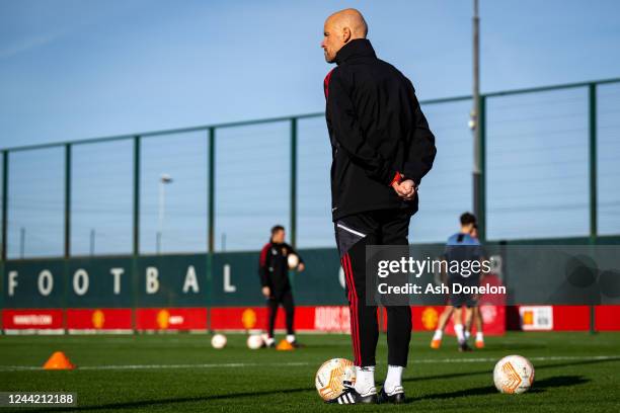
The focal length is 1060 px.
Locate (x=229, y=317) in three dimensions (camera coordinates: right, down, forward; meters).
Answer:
(-2.00, 2.75, 26.33)

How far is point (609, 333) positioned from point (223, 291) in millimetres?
9748

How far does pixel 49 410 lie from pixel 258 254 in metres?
20.2

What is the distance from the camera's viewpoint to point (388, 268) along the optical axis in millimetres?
6109

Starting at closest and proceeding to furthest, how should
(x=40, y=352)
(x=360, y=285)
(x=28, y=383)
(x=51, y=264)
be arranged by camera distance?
(x=360, y=285), (x=28, y=383), (x=40, y=352), (x=51, y=264)

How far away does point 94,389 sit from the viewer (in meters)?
7.79

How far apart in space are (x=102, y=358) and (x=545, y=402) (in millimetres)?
8006

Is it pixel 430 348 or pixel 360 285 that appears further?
pixel 430 348

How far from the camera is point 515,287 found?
22.5 meters

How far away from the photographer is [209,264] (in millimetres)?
27078

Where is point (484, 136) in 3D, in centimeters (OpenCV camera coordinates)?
(398, -160, 2417)

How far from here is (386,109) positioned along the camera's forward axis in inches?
243

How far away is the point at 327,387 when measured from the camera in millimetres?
6312

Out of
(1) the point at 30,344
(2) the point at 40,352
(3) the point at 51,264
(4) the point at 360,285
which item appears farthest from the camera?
(3) the point at 51,264

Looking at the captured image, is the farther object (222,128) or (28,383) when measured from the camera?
(222,128)

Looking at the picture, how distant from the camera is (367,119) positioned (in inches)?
242

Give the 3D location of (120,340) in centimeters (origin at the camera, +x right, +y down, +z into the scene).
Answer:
(-383, 271, 2141)

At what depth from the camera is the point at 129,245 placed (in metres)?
28.3

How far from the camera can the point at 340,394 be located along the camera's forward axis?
20.5ft

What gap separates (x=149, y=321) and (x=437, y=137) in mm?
8855

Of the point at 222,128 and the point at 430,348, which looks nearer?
the point at 430,348

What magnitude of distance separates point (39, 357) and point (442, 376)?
6.37 meters

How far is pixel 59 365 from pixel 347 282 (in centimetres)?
539
